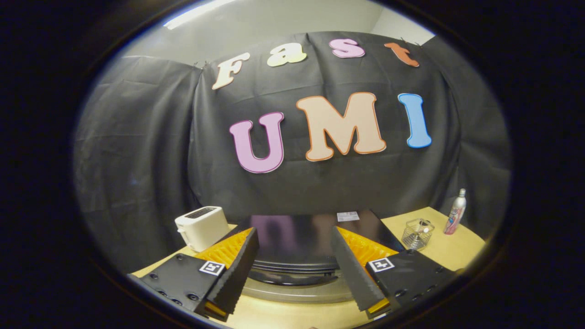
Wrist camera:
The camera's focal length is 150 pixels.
Query: What's the depth to the surface at <237, 68>?
1. 70.8 cm
2. 145.9 cm
3. 209.5 cm
4. 101.6 cm
Result: 1
Query: Estimate the camera's range to the surface at <243, 155>.
1. 661.9 cm
2. 317.0 cm
3. 72.7 cm
4. 151.8 cm
Result: 3
Query: In this picture, how far from the camera is the surface at <233, 259>?
1. 5.4 cm
2. 7.9 cm
Result: 2
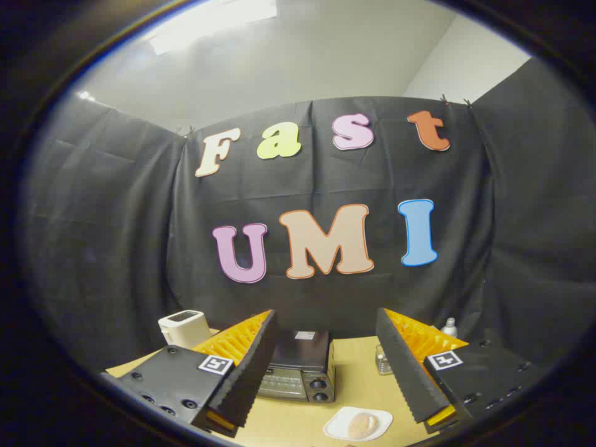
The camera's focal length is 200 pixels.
Query: What's the depth to the surface at <304, 318>?
1. 238.0 cm
2. 139.7 cm
3. 82.0 cm
4. 48.2 cm
Result: 3
Query: Estimate the camera's range to the surface at <195, 216>.
1. 104.0 cm
2. 146.3 cm
Result: 1
Query: In this picture, how far from the camera is the surface at <379, 120>?
1. 709.8 cm
2. 349.1 cm
3. 171.7 cm
4. 84.4 cm
Result: 4
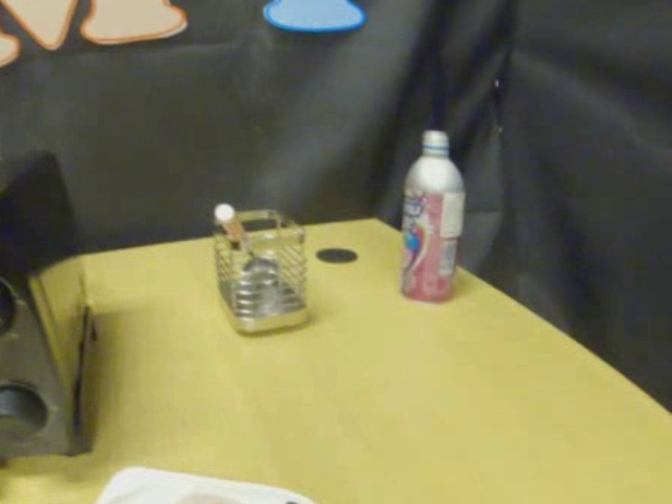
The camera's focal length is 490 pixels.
Query: What's the depth to the surface at <20, 109>?
1. 34.2 cm
2. 58.9 cm
3. 19.8 cm
4. 101.5 cm
Result: 2
Query: Estimate the camera's range to the surface at <42, 292>.
1. 23.2 cm
2. 44.4 cm
Result: 1
Query: In this picture, how far from the camera is the surface at <174, 302>?
1. 50.8 cm
2. 10.1 cm
3. 17.3 cm
4. 29.6 cm
Result: 1
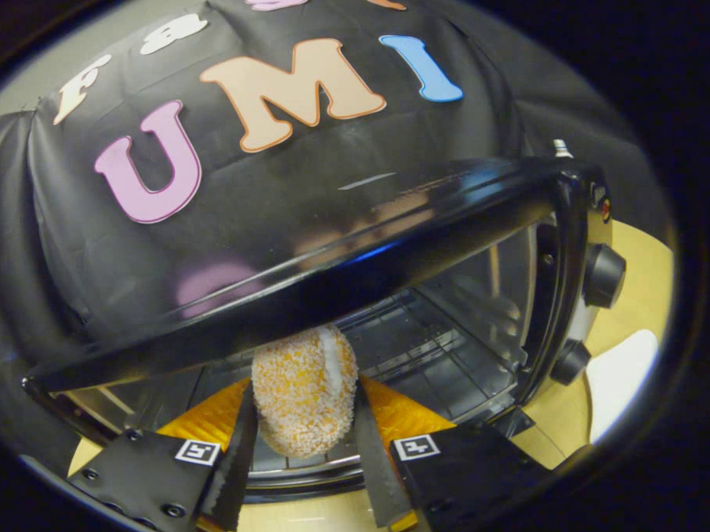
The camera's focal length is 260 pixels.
Query: What's the depth to the surface at <326, 416>?
1. 10.0 cm
2. 20.0 cm
3. 5.0 cm
4. 2.5 cm
Result: 1
Query: Estimate the camera's range to the surface at <466, 161>.
1. 41.0 cm
2. 59.4 cm
Result: 2
Query: In this picture, how far from the camera is the surface at <260, 404>?
1. 21.5 cm
2. 10.3 cm
Result: 2
